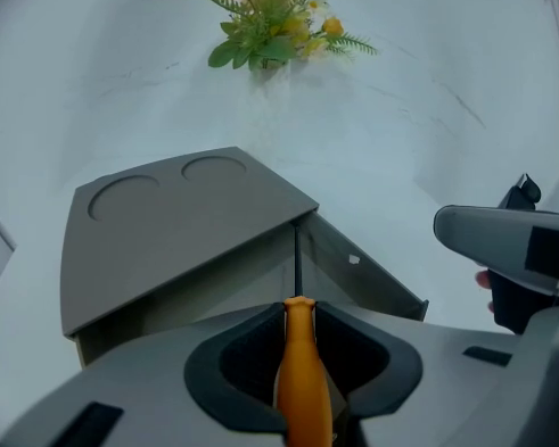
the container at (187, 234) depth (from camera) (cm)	12.5
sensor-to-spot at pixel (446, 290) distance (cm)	17.9
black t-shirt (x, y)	no black t-shirt in view
